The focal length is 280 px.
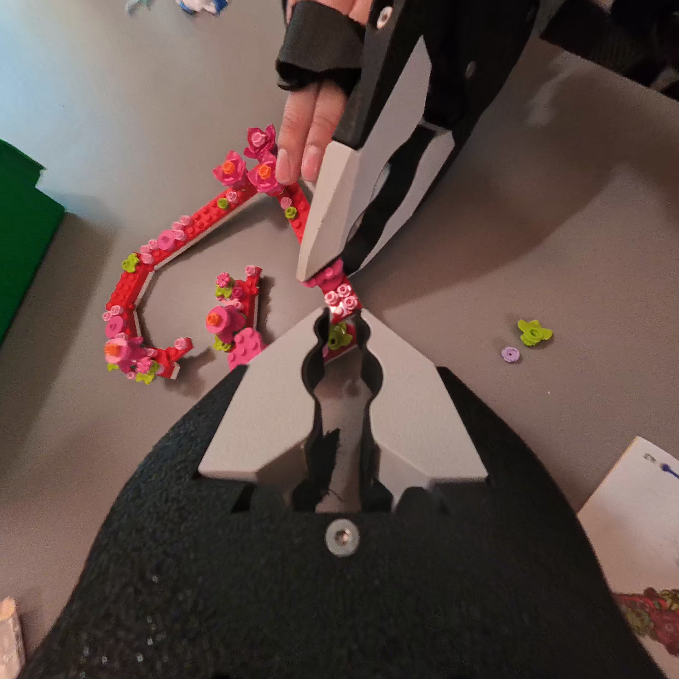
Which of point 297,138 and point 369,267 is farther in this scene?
point 369,267

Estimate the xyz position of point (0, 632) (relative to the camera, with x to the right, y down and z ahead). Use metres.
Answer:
(-0.205, 0.177, 0.172)

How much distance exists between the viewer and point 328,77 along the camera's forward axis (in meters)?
0.116

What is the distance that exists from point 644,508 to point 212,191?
318mm

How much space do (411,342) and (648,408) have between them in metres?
0.111

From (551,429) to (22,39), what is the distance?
0.718 meters

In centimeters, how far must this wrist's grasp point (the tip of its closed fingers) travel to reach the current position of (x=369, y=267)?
4.6

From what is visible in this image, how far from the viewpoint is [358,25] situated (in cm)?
10.4

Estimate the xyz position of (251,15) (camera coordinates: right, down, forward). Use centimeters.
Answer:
(-8.2, -30.3, 26.6)

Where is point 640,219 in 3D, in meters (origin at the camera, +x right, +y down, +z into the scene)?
(0.161, -0.064, 0.152)

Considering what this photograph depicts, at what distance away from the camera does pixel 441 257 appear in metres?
0.172

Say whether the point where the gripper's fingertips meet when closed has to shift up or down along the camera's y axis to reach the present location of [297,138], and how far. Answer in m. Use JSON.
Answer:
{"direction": "up", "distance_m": 0.078}

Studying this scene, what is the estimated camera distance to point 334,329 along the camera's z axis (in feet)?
0.485

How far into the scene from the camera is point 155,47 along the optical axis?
0.292m

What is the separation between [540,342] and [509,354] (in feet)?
0.056

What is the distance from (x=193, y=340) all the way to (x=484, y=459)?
0.190 metres

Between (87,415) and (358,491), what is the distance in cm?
19.7

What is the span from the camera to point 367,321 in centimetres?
11.9

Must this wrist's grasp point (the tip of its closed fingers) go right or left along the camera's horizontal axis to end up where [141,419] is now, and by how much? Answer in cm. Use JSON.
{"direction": "left", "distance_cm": 13.4}

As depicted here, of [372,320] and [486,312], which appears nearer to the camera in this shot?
[372,320]

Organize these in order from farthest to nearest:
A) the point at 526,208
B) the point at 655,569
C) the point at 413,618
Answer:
the point at 526,208
the point at 655,569
the point at 413,618

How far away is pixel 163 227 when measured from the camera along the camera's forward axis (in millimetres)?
229

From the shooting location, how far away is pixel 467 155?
0.603 feet

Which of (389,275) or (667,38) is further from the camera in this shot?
(389,275)

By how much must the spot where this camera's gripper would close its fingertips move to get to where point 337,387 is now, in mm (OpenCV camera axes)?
(-2, 43, 15)

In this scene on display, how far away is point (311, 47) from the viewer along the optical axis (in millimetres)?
108

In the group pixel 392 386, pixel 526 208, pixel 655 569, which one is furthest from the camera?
pixel 526 208
